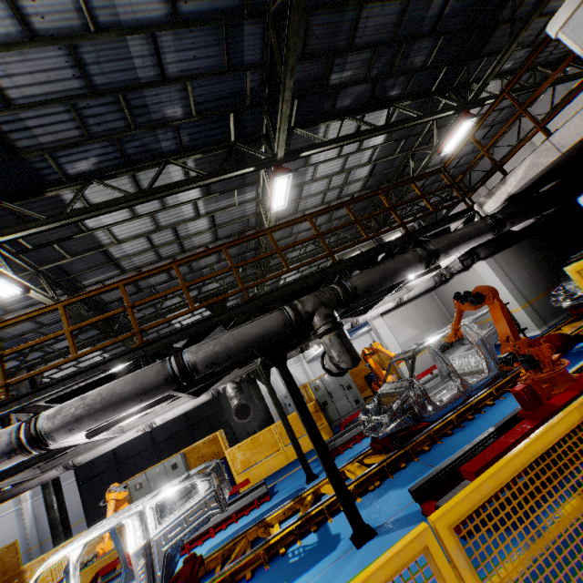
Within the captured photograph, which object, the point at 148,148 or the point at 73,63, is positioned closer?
the point at 73,63

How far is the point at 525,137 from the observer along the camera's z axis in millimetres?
15648

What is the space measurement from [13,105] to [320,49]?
665 centimetres

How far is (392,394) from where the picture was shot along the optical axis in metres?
7.25

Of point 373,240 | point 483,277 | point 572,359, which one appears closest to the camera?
point 572,359

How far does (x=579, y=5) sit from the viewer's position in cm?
423

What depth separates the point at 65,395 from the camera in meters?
5.43

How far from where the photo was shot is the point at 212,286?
53.4ft

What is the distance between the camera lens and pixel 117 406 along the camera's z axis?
4145mm

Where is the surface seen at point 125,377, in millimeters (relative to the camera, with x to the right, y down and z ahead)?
(-2466, 1277, 4324)

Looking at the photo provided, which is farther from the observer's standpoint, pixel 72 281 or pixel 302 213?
pixel 302 213

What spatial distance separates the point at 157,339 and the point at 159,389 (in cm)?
99

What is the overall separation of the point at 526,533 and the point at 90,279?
12.9m

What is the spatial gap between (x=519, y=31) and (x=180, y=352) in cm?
1246

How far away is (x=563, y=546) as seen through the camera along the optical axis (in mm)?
2742

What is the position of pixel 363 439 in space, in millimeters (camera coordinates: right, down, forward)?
(2275, 4650, 9156)

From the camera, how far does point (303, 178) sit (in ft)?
37.7

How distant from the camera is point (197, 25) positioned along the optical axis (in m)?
5.59

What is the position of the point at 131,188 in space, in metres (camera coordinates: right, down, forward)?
(-4.48, -2.90, 8.17)

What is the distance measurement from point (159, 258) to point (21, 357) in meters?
8.41

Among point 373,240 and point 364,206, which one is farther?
point 364,206

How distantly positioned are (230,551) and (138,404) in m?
4.21

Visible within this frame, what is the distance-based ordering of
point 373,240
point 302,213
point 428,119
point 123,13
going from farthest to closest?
point 373,240 > point 302,213 > point 428,119 > point 123,13
